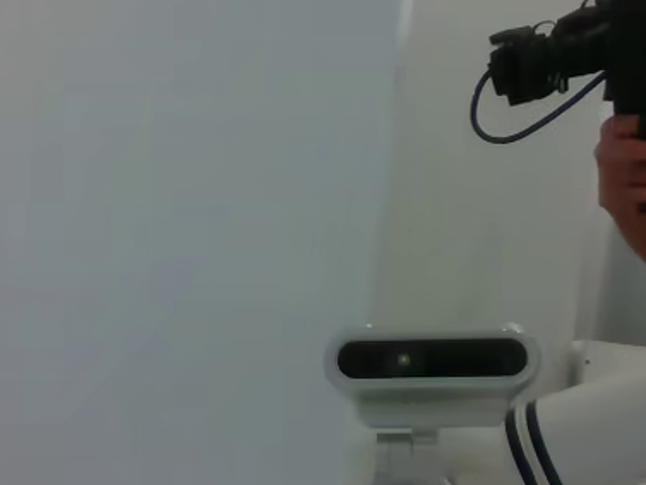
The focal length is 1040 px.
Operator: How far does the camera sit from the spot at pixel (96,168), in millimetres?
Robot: 795 millimetres.
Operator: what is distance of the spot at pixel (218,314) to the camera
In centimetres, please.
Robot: 78.2 centimetres.
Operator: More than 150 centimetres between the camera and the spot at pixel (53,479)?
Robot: No.
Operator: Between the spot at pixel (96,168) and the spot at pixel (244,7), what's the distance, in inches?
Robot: 6.5 inches.
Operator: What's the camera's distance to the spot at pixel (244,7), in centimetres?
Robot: 79.9 centimetres.
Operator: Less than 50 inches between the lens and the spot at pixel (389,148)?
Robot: Yes.
